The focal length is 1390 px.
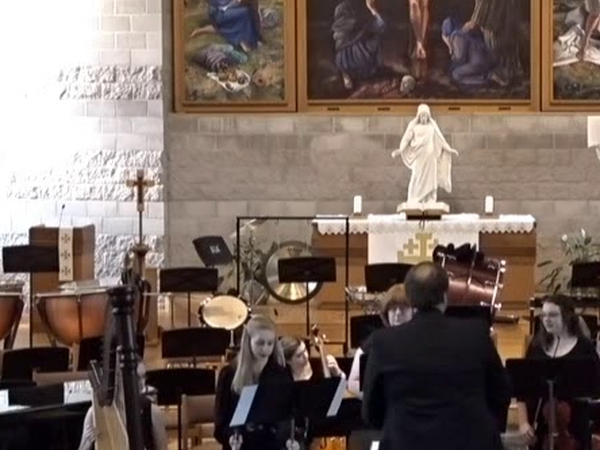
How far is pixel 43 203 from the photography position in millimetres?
20215

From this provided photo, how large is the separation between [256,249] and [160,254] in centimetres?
136

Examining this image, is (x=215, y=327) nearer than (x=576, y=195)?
Yes

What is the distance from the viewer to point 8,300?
14672 mm

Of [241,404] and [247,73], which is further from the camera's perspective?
[247,73]

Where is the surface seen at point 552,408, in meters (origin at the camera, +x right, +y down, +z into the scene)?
(1.49, 1.09, 8.12)

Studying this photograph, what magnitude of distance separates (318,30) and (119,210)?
3.78 meters

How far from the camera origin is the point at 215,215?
19917 mm

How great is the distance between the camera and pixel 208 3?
19.7 m

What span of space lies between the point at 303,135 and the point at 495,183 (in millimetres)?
2811

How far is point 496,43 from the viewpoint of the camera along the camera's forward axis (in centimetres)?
1946

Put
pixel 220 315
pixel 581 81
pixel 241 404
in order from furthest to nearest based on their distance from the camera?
pixel 581 81 > pixel 220 315 > pixel 241 404

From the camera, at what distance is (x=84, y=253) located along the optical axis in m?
18.2

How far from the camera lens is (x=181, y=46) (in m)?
19.8

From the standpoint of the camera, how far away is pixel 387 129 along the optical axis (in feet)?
64.4

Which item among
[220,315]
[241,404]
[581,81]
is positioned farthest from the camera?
[581,81]

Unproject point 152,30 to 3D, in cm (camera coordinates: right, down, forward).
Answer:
(-206, -273, 1960)

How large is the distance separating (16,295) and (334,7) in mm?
6950

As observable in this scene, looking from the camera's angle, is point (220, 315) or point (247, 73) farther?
point (247, 73)

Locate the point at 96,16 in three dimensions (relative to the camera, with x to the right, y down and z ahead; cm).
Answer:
(-285, -294, 1981)

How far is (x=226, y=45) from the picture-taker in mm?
19748

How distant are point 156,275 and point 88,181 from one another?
3191 millimetres

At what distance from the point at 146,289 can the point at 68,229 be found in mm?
3804
